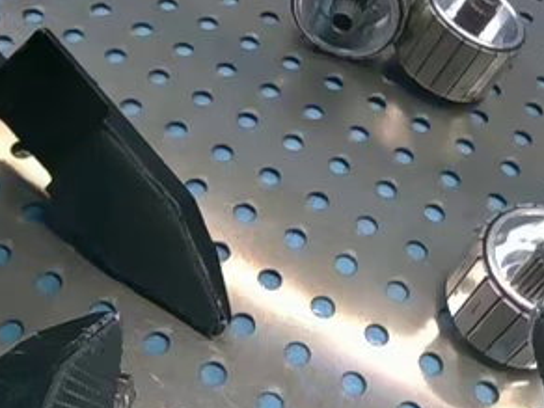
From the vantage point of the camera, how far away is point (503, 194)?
0.233 meters

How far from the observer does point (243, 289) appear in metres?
0.189

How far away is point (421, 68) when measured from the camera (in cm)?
24.4

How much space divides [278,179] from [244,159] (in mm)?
12

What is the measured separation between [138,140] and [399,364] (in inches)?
3.38

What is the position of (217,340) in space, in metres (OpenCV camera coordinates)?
(-0.013, 0.033, 0.178)

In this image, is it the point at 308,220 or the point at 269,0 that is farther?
the point at 269,0

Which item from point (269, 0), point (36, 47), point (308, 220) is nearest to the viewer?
point (36, 47)

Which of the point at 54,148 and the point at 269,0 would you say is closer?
the point at 54,148

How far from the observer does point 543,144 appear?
25.1cm

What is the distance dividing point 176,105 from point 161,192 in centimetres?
6.5

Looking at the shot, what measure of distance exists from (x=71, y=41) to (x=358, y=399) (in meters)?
0.141

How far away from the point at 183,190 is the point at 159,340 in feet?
0.119

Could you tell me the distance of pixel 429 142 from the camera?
0.240 metres

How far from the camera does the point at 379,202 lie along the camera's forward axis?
8.65 inches

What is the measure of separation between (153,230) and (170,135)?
0.054m

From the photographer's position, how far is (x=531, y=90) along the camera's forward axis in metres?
0.266

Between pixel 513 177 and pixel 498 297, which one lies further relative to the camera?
pixel 513 177

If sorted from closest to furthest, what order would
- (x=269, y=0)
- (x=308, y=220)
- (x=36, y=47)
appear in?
(x=36, y=47), (x=308, y=220), (x=269, y=0)

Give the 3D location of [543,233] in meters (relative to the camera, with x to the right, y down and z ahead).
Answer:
(0.069, 0.008, 0.190)

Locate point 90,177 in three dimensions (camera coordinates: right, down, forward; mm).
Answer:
(-42, -6, 170)

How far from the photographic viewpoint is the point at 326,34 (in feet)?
0.804

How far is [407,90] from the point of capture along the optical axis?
25.2 cm
